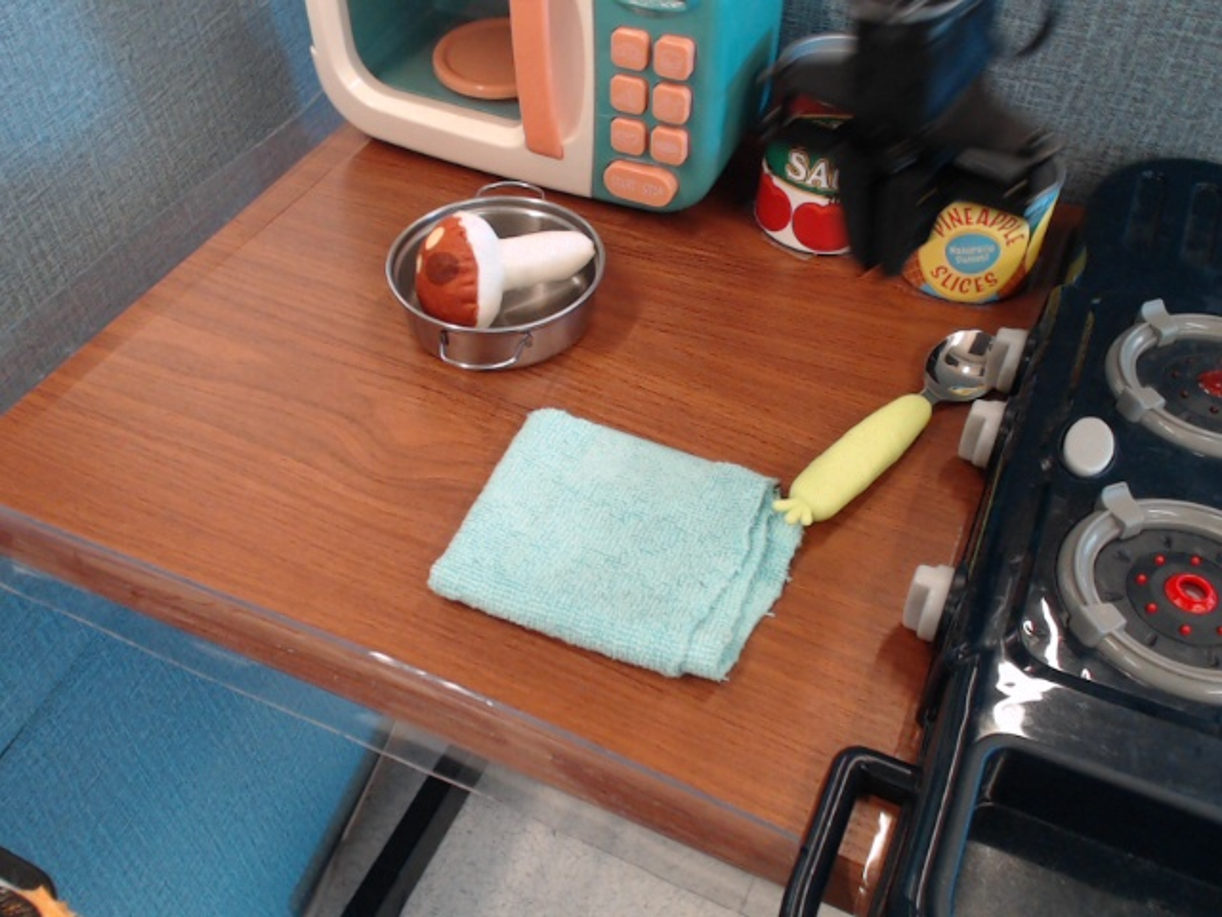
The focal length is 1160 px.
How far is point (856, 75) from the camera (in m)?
0.375
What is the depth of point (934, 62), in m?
0.355
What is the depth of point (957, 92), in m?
0.379
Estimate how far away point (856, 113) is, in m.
0.387
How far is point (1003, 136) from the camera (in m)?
0.370
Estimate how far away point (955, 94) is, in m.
0.378
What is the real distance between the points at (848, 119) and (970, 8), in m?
0.057
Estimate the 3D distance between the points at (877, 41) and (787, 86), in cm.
4.8
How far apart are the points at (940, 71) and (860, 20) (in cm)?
3.2
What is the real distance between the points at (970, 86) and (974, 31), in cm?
2.1
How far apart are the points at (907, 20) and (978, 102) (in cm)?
5.5
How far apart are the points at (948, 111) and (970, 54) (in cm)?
1.9
